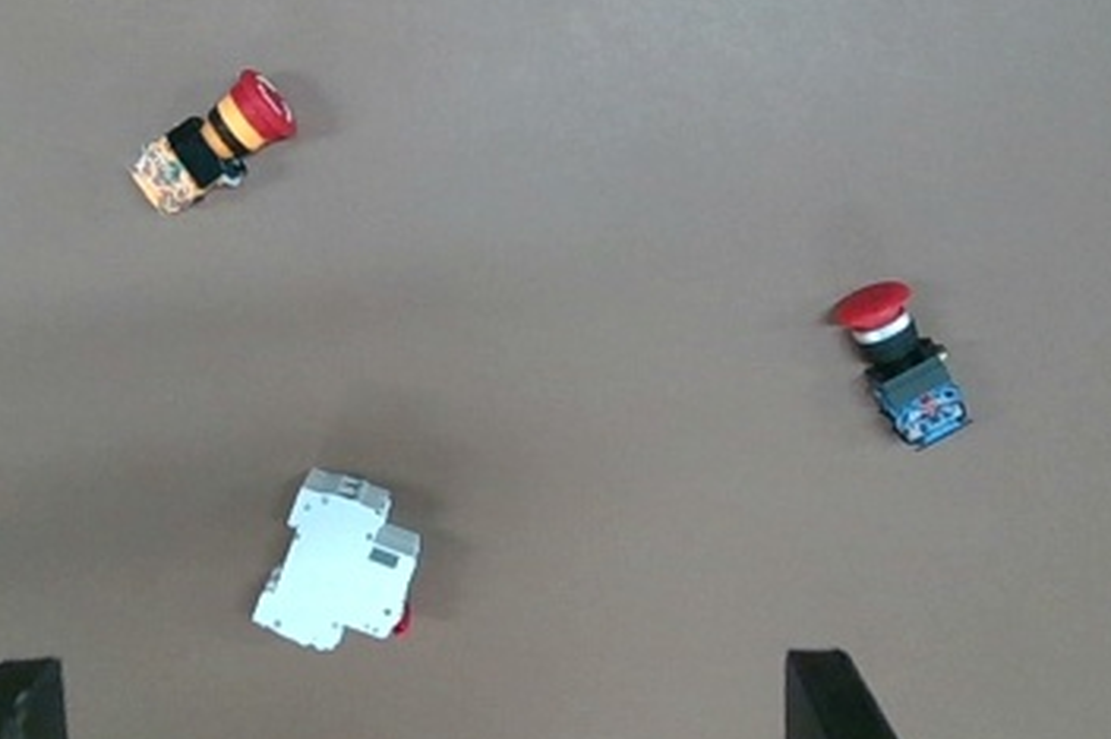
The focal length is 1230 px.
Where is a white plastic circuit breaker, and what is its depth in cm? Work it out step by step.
Position in the image: (348, 573)
Edge pixels: (316, 650), (376, 487)
Size in the image = √((376 − 316)² + (650 − 487)²) = 174 px
Actual size ≈ 8.5 cm
Distance from the camera = focal length × actual size ÷ size in the image = 1230 × 8.5 ÷ 174 = 60.1 cm
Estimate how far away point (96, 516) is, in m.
0.630
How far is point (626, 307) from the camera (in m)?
0.621
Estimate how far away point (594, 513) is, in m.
0.631
